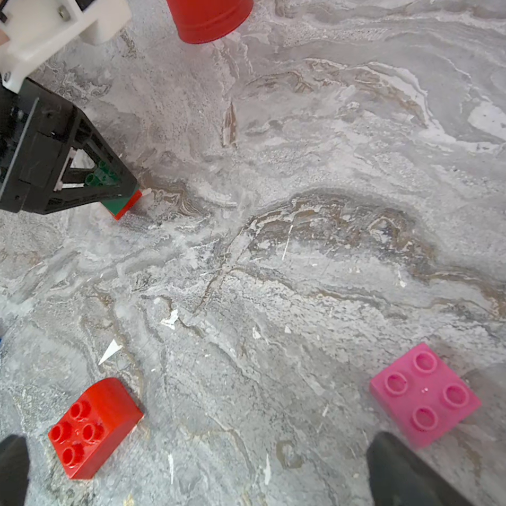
**I'd like to know the width of the square pink brick at <420, 392>.**
Maybe 34 millimetres.

**Tell me the distance from the viewpoint to the square pink brick at <420, 392>.**
Approximately 165 millimetres.

